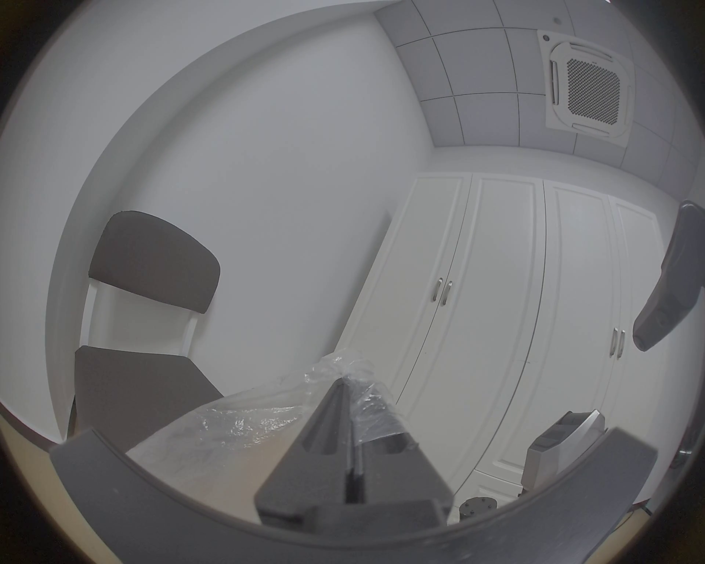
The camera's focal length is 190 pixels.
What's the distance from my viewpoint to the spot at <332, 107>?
approximately 776 mm
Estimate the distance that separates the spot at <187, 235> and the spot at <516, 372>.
approximately 1145 mm
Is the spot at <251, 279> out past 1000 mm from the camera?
no
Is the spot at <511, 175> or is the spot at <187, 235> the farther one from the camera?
the spot at <511, 175>
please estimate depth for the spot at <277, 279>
approximately 836 mm
